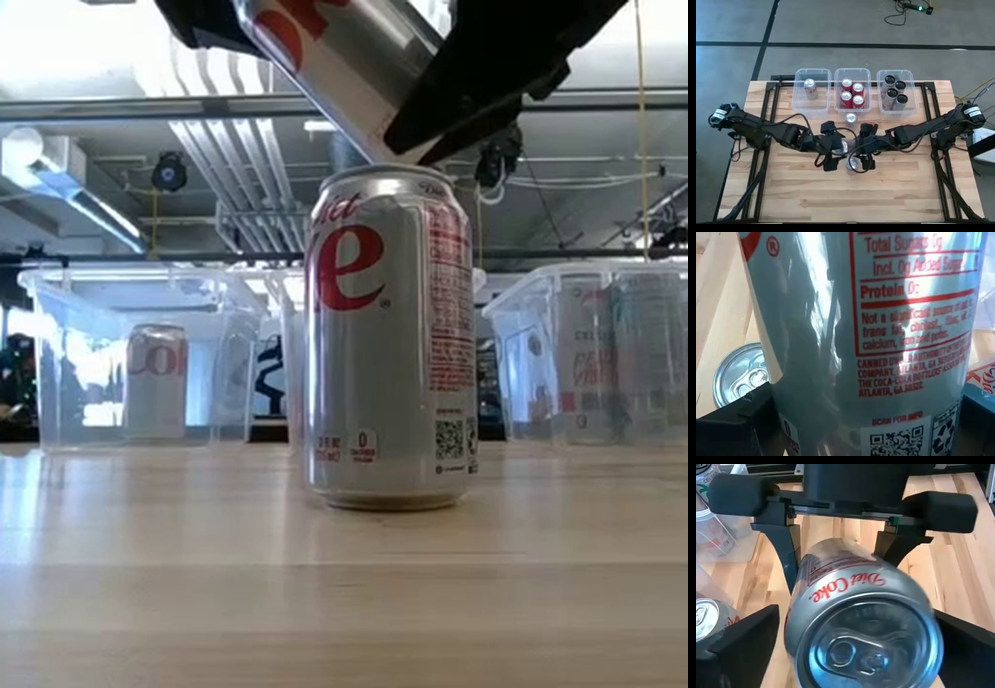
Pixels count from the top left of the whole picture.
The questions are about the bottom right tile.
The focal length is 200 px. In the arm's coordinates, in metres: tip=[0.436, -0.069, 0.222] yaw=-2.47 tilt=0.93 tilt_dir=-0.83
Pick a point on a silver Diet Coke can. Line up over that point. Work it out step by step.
Silver Diet Coke can: at (865, 632)
Where the gripper would land: (848, 613)
Error right in the picture ~ 0.006 m
Error up in the picture ~ -0.019 m
Picture right, in the arm's axes = (cos(yaw), sin(yaw)) = (cos(-2.47), sin(-2.47)) = (-0.783, -0.622)
Picture up, in the arm's axes = (-sin(yaw), cos(yaw)) = (0.622, -0.783)
Move = error right * picture right + error up * picture up = 0.006 * (-0.783, -0.622) + (-0.019) * (0.622, -0.783) = (-0.017, 0.011) m
Goal = tip + move = (0.436, -0.069) + (-0.017, 0.011) = (0.419, -0.058) m
Length of the move = sqrt((-0.017)**2 + 0.011**2) = 0.02025 m
Lined up before moving (within 0.02 m)? 0.02025 >= 0.02, so no
